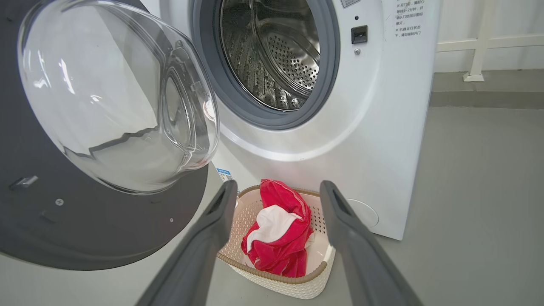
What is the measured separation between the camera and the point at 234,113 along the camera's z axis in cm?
53.0

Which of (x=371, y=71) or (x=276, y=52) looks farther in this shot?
(x=276, y=52)

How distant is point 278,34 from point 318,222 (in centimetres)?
57.6

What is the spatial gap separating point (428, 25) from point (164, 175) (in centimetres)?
40.2

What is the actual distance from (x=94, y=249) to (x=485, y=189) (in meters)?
0.815

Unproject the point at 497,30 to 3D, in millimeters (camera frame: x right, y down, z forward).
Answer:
(895, -480, 767)

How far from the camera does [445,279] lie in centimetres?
39.8

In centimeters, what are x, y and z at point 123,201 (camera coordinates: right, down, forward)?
(-19.1, 6.4, 26.7)

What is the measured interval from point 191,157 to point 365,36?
321mm

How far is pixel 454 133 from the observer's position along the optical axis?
72.9cm

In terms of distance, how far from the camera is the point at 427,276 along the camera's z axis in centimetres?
41.1

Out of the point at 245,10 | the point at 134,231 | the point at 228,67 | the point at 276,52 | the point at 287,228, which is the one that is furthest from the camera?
the point at 276,52

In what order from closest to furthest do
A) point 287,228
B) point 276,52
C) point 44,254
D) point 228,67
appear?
1. point 44,254
2. point 287,228
3. point 228,67
4. point 276,52

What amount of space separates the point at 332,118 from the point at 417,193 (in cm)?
38.5

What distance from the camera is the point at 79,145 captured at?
22.6 centimetres

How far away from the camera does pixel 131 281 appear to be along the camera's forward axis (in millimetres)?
586

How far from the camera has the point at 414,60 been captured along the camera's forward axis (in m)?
0.260

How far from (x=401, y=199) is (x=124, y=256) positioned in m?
0.455

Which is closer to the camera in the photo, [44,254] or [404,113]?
[44,254]

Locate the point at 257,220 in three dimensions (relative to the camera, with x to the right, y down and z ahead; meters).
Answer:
(-0.031, 0.163, 0.496)

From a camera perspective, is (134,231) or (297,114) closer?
(134,231)

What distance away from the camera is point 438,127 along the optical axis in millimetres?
775

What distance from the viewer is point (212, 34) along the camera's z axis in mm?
460
